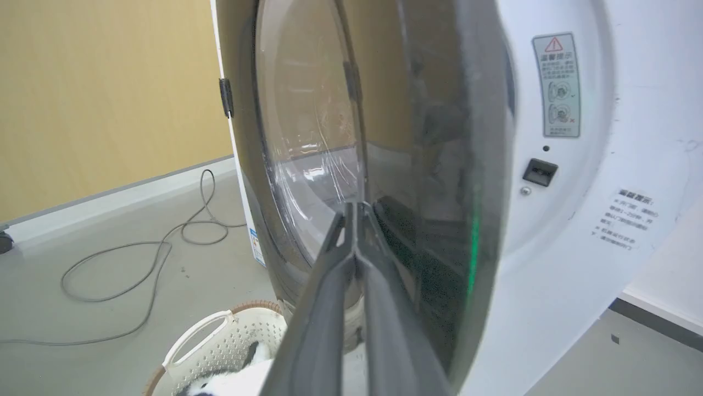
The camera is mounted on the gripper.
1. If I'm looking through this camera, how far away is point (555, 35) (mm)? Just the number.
198
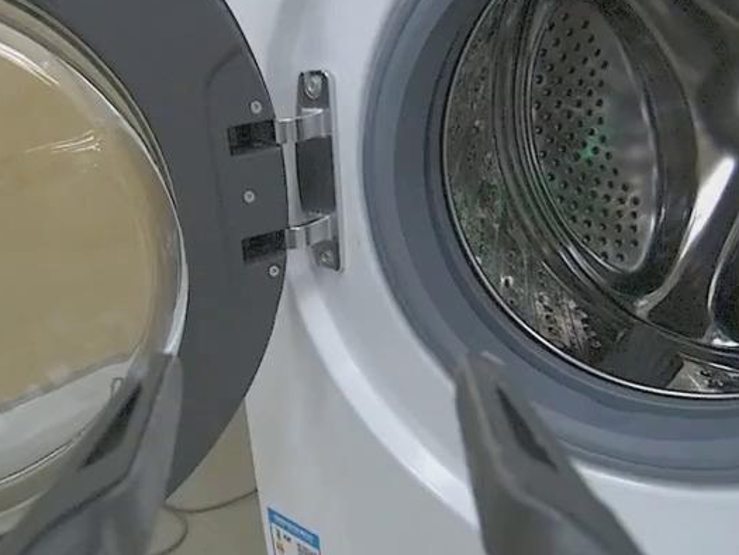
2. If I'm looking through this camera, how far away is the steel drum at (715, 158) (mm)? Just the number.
694
